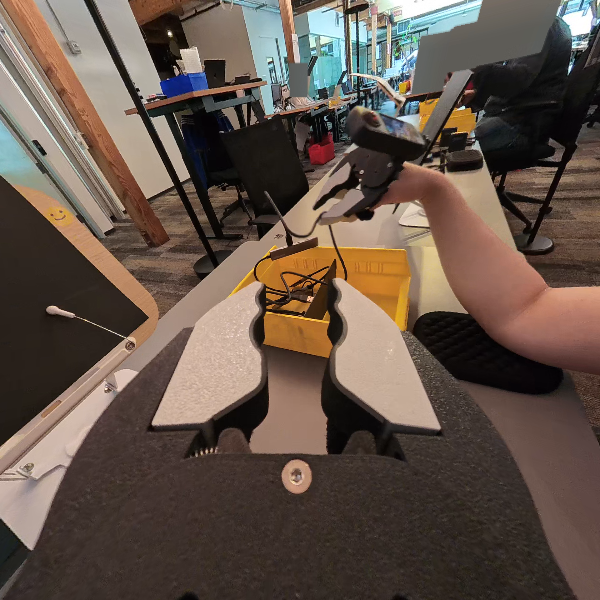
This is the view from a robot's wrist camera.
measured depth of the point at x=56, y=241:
30.8 centimetres
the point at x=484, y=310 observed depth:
39.8 centimetres
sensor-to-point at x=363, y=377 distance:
7.5 centimetres
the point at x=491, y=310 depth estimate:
39.4 centimetres
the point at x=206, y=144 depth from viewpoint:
268.4 centimetres
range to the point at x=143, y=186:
457.1 centimetres
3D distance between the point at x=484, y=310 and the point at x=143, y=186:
561.5 centimetres
